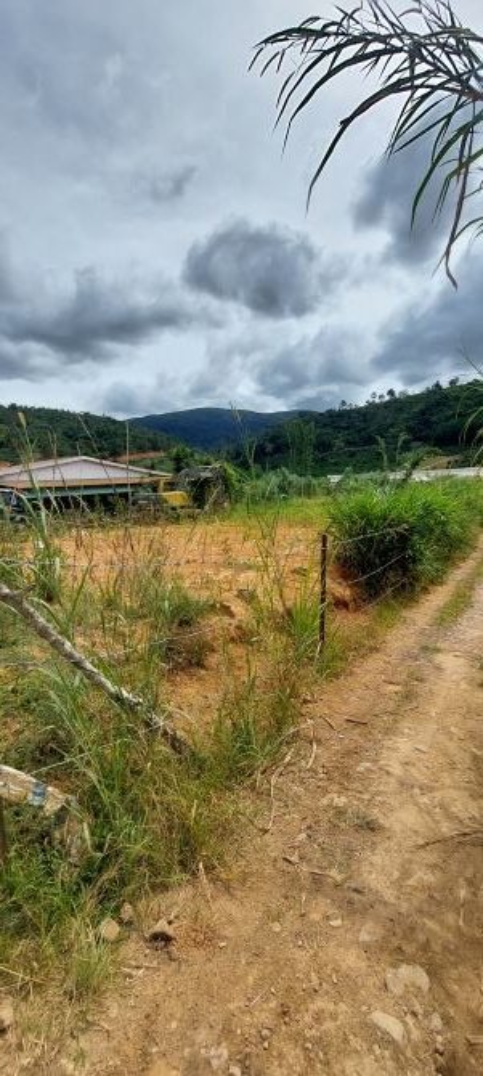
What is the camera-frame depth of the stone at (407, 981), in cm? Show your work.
Edge pixels: (385, 980), (429, 980)
Real size parallel to the image plane ≈ 12.9 cm
Size in the image = 429 - 385 = 44 px
Focal length ≈ 570 px
Depth = focal length × real size / size in the image = 570 × 12.9 / 44 = 167.1 cm
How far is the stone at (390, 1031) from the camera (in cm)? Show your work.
Edge pixels: (370, 1014), (406, 1041)
Real size parallel to the image plane ≈ 12.3 cm
Size in the image = √((406 - 370)² + (1041 - 1014)²) = 45 px
Depth = focal length × real size / size in the image = 570 × 12.3 / 45 = 155.8 cm
